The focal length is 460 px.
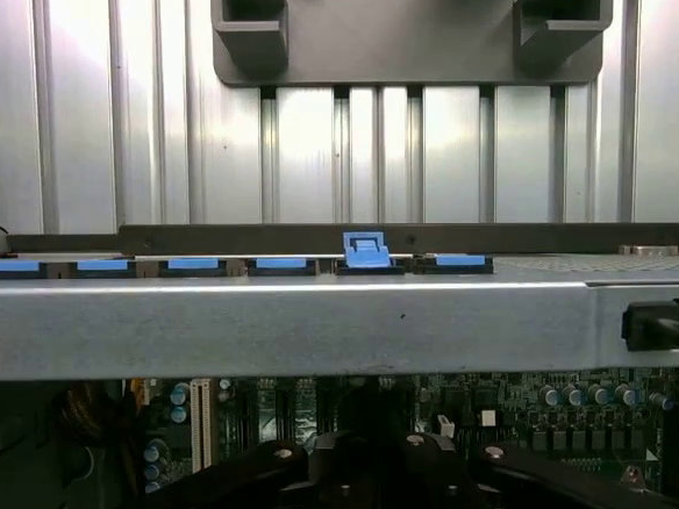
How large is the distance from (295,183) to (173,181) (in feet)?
0.217

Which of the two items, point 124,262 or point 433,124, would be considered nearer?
point 124,262

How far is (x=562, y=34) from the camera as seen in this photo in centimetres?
20.9

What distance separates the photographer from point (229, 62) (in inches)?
9.65

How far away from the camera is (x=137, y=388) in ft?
0.679

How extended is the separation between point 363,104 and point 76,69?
0.155 m

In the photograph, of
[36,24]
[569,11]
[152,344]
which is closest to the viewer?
[152,344]

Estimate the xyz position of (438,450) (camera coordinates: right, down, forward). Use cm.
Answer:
(2.3, 4.6, 10.5)

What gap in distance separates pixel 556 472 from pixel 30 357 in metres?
0.104

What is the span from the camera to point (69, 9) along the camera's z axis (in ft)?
0.814

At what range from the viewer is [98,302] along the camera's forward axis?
0.083m

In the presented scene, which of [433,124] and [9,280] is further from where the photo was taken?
[433,124]

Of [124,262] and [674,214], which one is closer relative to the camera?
[124,262]

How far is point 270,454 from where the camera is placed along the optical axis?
9.9 centimetres

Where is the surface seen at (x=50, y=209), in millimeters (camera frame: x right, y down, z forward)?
(-156, -24, 250)

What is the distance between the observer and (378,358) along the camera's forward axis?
0.273 ft

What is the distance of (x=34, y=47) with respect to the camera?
248mm

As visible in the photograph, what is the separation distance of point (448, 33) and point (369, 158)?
7.8cm

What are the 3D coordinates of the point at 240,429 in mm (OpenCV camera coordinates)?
(-51, 91, 235)

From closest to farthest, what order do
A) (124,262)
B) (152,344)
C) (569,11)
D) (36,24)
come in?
1. (152,344)
2. (124,262)
3. (569,11)
4. (36,24)

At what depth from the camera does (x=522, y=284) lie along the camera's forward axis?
84mm

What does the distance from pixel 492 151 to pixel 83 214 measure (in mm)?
226
